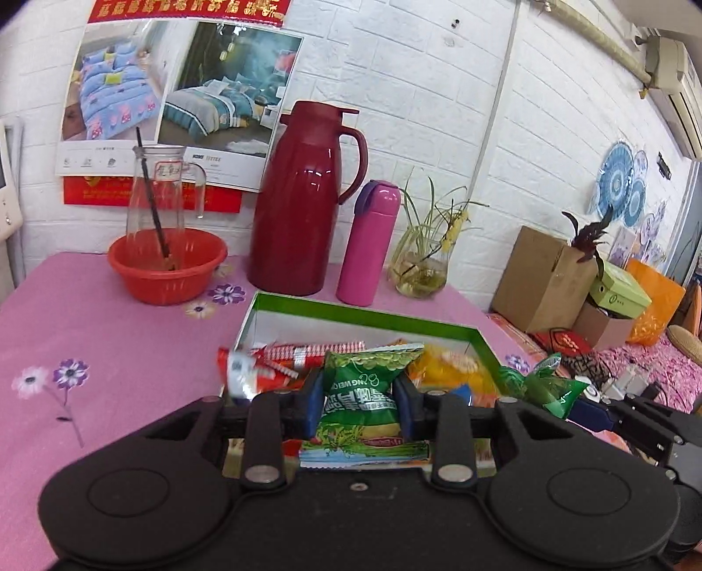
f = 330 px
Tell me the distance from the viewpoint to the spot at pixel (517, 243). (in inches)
Roughly 31 in from the viewpoint.
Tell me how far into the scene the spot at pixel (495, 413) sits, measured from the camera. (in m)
It's about 0.09 m away.
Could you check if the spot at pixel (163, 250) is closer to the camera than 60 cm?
yes
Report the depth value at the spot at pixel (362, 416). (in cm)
13 cm, roughly.
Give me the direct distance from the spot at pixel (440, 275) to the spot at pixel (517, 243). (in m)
It's about 0.34 m.
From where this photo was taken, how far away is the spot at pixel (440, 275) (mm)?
Maybe 599 mm.
